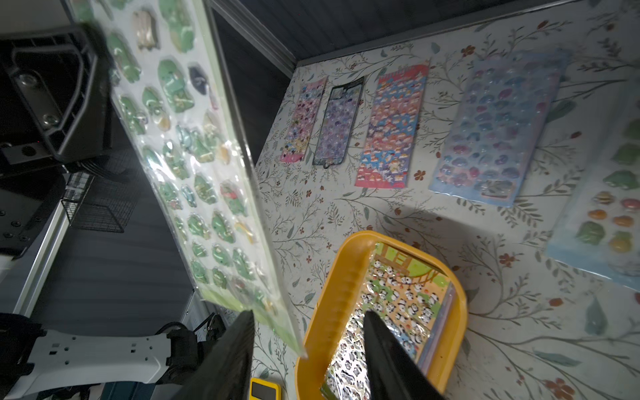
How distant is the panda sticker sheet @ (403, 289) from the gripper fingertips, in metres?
Looks like 0.236 metres.
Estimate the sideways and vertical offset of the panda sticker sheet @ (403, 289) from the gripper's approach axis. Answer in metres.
Go 0.119 metres right and 0.141 metres down.
